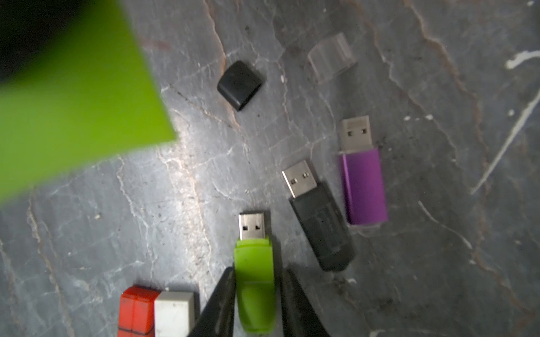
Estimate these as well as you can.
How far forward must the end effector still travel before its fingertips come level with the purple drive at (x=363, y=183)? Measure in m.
0.010 metres
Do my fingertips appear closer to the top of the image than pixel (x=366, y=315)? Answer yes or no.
Yes
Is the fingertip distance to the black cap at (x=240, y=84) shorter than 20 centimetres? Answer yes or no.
Yes
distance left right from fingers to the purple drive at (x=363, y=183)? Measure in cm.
Right by 4.6 centimetres
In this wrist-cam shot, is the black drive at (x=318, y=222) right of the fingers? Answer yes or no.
Yes
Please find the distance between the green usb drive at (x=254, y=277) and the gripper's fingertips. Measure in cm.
0.8 centimetres
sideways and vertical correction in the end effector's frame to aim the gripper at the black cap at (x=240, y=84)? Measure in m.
Left by 0.010 metres, then up by 0.081 metres
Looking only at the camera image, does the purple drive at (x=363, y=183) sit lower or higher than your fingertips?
Higher
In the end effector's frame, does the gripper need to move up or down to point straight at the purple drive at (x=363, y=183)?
Up
